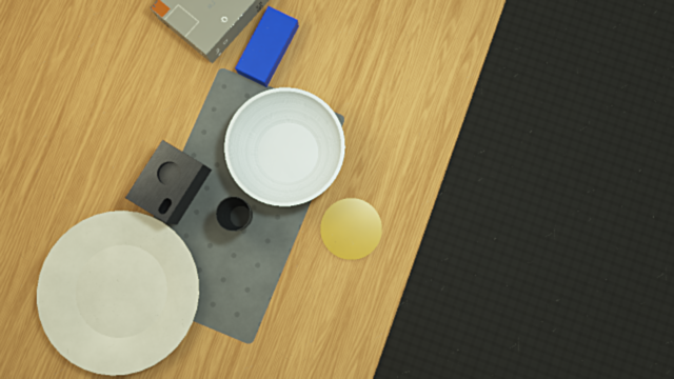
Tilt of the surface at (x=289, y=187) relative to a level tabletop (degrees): 40
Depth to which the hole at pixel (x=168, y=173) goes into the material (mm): 11
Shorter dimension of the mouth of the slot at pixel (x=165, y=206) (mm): 14
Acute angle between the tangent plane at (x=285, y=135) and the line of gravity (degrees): 90
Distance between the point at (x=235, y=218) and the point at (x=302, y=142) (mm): 161
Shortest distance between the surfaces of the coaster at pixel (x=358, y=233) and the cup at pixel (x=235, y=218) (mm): 107
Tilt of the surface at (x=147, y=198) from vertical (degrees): 90
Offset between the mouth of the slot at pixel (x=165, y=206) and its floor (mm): 25
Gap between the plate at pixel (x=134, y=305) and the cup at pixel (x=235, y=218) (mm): 71
